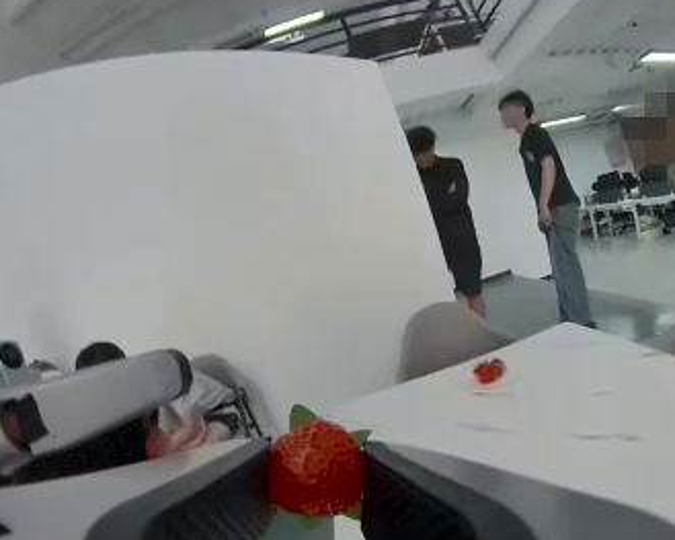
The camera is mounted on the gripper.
what depth is pixel (411, 432) at
Answer: The depth is 0.56 m.
What is the true 3D distance from pixel (91, 93) to pixel (302, 327)?
Answer: About 2.02 m.
From this vantage point, how far off is pixel (302, 327)?
Answer: About 1.60 m.
Depth to pixel (91, 93), please.
Answer: It's 1.54 m away.
Depth of pixel (419, 401) from the viewer?
Answer: Looks like 0.66 m.
